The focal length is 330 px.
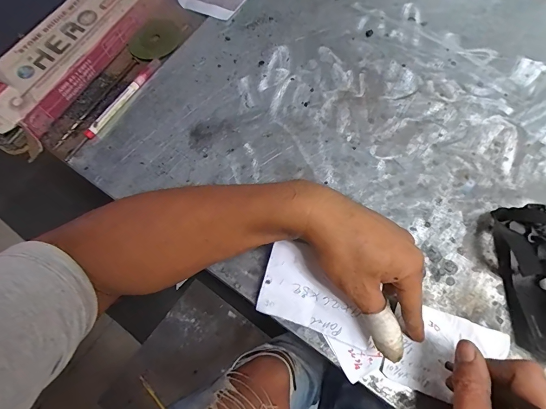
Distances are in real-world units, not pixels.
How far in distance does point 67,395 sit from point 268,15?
1073 mm

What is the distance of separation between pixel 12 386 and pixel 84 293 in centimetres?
7.7

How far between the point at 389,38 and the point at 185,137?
0.295 metres

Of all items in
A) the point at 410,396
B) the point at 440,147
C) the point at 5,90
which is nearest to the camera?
the point at 410,396

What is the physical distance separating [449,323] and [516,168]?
188 millimetres

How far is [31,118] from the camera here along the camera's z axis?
0.413 m

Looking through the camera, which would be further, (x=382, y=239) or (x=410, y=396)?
(x=410, y=396)

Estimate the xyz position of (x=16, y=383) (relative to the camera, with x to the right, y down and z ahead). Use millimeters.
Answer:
(-182, 128, 235)

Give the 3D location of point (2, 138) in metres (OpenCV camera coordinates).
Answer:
(-0.337, -0.082, 0.412)

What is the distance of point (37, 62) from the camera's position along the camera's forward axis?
0.433m

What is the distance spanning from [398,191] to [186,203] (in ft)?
0.740

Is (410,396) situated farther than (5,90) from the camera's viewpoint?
No

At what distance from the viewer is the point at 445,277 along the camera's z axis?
0.326 metres

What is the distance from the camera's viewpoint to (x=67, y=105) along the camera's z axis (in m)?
0.448

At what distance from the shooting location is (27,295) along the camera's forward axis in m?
0.251

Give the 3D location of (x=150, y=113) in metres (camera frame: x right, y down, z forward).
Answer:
(-0.159, -0.118, 0.428)

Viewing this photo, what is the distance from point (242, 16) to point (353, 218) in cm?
37.6

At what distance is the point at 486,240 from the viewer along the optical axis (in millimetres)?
335

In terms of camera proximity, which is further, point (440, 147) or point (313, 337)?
point (440, 147)

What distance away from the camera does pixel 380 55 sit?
0.426 metres

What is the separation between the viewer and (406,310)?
0.280 m

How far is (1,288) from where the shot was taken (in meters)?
0.247

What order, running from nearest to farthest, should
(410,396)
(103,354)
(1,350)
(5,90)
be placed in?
1. (1,350)
2. (410,396)
3. (5,90)
4. (103,354)
